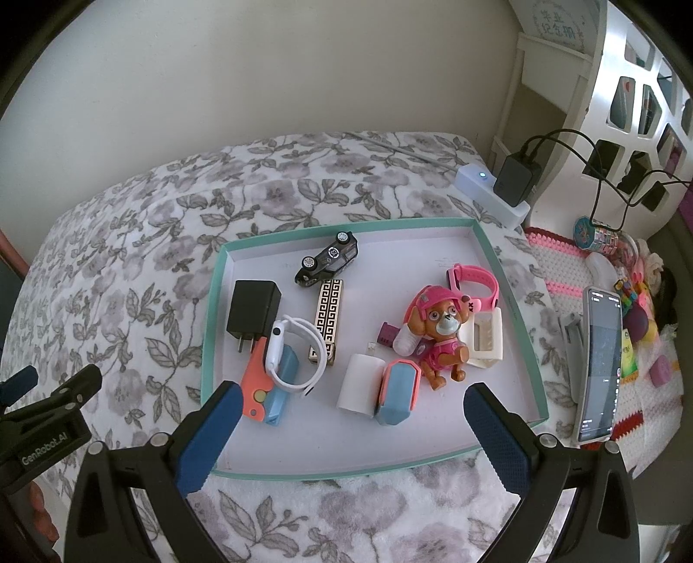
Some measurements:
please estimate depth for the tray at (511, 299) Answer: The depth is 231 mm.
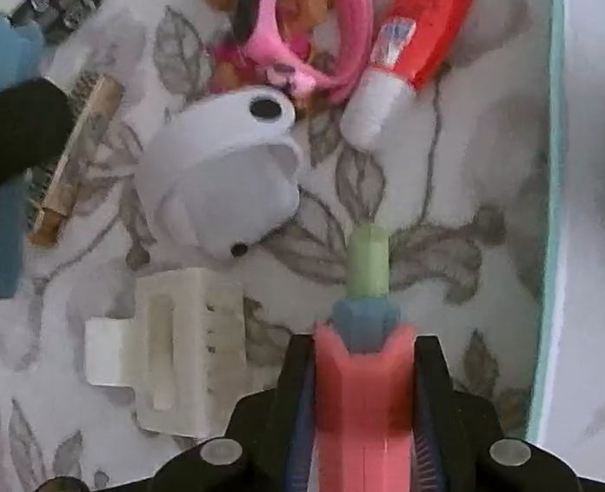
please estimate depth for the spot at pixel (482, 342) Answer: The depth is 152 mm.
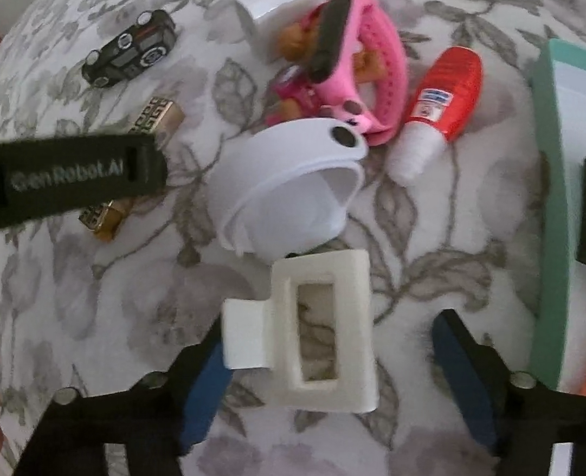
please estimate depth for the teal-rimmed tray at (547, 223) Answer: The depth is 106 mm.
